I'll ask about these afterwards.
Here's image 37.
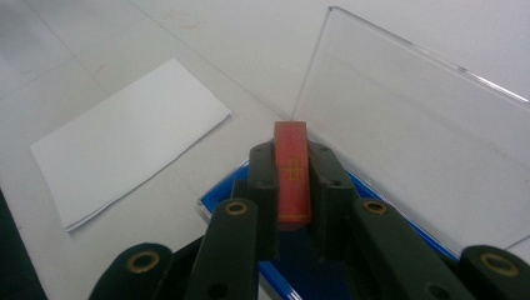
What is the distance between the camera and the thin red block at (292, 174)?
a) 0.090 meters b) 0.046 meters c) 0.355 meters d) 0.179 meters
a)

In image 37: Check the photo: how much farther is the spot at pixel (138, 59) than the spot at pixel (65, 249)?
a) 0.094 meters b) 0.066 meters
a)

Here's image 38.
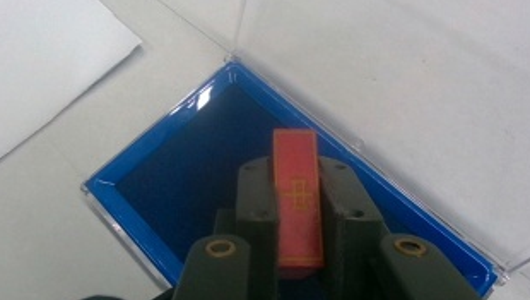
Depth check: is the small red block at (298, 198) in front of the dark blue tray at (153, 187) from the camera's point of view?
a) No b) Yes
b)

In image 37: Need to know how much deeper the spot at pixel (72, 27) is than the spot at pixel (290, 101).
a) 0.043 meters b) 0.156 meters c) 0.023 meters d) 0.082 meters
d)

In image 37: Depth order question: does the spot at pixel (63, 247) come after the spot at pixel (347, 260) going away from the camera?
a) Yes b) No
a)

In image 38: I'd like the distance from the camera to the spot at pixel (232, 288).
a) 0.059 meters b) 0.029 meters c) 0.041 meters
a)

